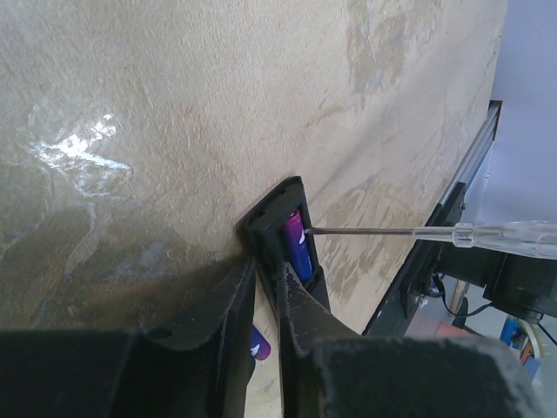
The distance separating the screwdriver at (x=528, y=239) from the fingertips is 0.100 m.
The side-to-side move that centers the gripper on the purple battery at (x=300, y=261) is 0.016 m to the right.
The gripper's remaining advance to be level with the purple battery at (x=300, y=261) is 0.012 m.
